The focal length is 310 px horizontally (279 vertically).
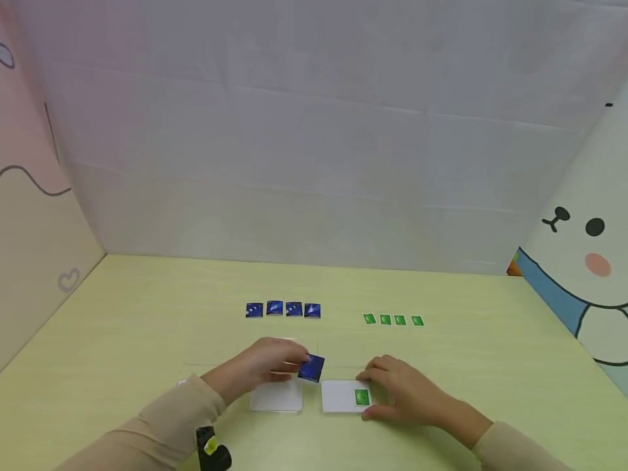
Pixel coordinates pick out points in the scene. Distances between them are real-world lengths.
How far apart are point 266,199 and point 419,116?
1.044 ft

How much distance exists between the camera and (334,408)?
461 mm

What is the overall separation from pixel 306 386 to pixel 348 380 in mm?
69

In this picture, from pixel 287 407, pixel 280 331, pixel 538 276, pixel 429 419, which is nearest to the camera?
pixel 429 419

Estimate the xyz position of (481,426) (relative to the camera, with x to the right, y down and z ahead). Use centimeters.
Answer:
(20.5, 25.9, 38.1)

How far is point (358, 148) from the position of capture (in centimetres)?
55.6

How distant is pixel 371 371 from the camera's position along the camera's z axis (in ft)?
1.53

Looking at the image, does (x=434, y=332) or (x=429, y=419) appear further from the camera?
(x=434, y=332)

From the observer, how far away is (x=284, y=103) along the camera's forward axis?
1.661ft

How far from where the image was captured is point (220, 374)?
374 mm

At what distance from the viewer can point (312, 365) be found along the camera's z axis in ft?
1.49

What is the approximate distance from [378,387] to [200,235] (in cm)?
44.7

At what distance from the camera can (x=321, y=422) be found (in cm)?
44.4

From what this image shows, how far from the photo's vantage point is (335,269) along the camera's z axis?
0.73 meters

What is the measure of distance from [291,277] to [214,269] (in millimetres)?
172

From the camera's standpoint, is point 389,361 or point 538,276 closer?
point 389,361

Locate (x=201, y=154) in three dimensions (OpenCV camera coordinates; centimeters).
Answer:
(-19.1, -15.4, 53.3)

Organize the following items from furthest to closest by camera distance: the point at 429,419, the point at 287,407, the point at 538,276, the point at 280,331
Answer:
the point at 538,276, the point at 280,331, the point at 287,407, the point at 429,419

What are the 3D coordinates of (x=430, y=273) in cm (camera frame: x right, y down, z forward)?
(28.0, 10.1, 74.9)

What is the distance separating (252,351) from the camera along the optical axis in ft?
1.35

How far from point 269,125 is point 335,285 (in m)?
0.38

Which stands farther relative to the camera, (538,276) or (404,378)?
(538,276)

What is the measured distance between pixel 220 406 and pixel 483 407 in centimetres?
38.4
